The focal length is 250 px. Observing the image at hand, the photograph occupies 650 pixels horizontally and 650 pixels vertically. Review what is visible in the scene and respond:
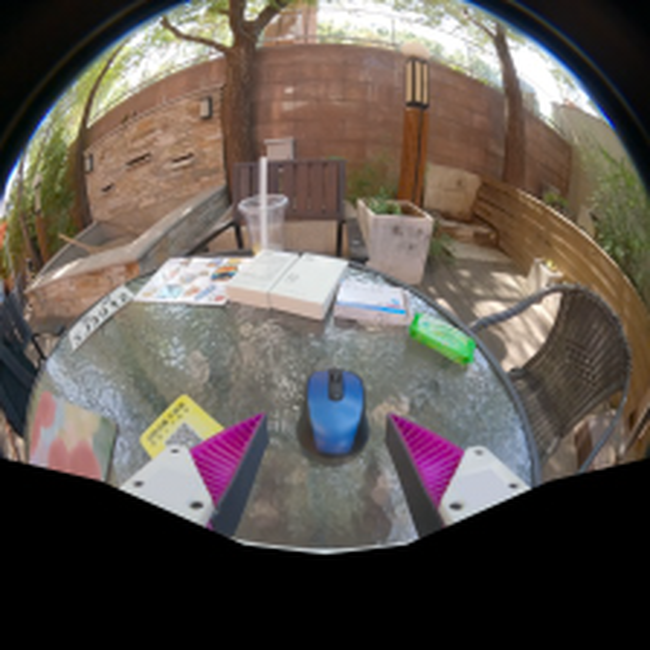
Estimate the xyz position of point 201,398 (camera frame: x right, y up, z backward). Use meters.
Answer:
(-0.131, -0.080, -0.239)

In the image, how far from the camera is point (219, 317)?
33.6cm

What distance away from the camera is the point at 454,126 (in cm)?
213.7

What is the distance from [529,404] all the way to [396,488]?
743 millimetres

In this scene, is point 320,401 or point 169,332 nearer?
point 320,401

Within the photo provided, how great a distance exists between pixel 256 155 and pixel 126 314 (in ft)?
9.986

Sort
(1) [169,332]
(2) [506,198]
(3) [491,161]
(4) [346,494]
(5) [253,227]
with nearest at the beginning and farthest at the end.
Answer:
(4) [346,494], (1) [169,332], (5) [253,227], (2) [506,198], (3) [491,161]

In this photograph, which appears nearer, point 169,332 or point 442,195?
point 169,332

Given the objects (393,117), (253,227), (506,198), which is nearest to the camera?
(253,227)

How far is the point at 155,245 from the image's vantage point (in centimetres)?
137.4

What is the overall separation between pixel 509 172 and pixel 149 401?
349.8 cm

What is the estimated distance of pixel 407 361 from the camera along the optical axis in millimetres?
285

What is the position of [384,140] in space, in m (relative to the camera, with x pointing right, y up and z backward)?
(0.725, 2.250, -2.446)

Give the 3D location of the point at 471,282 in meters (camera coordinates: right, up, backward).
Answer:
(1.200, 0.339, -1.822)

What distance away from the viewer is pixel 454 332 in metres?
0.294

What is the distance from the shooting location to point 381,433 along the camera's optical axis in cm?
21.8

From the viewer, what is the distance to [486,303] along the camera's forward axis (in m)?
1.624

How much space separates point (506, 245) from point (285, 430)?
10.293ft

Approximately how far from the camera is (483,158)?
2372mm

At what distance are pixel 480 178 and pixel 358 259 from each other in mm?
3188

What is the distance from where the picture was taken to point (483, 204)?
2.531 metres

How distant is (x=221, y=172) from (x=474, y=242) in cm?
308.1
